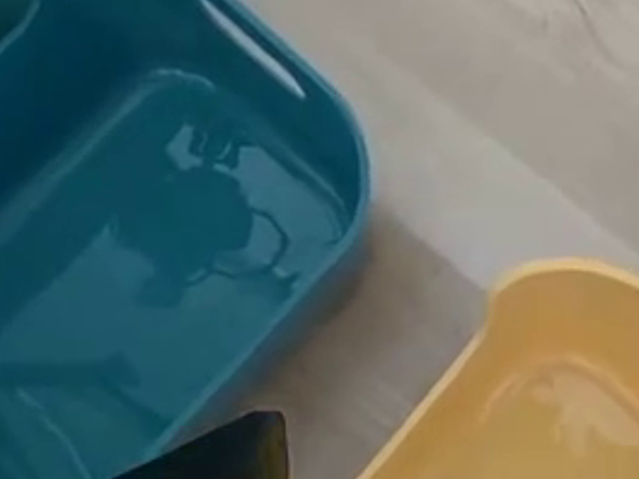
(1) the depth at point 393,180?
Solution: 299mm.
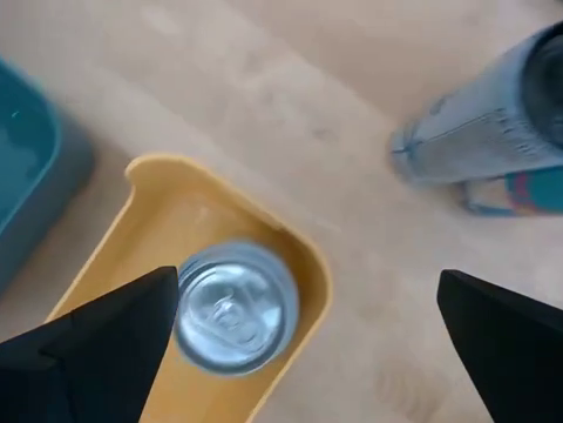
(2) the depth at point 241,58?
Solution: 298mm.
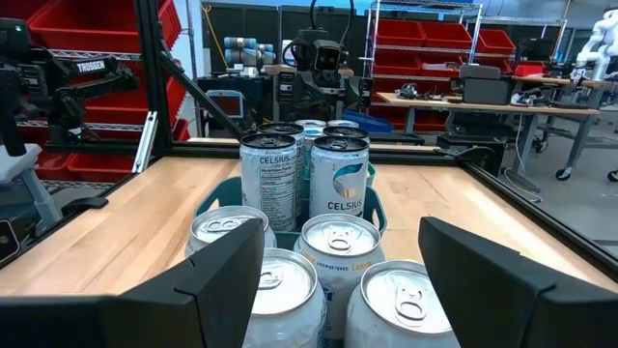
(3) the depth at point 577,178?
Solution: 3216mm.
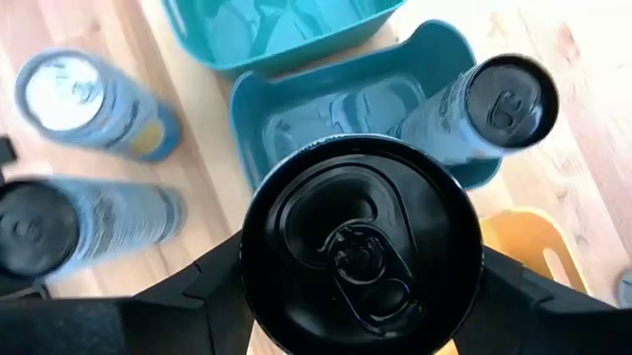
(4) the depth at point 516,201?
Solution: 339mm.
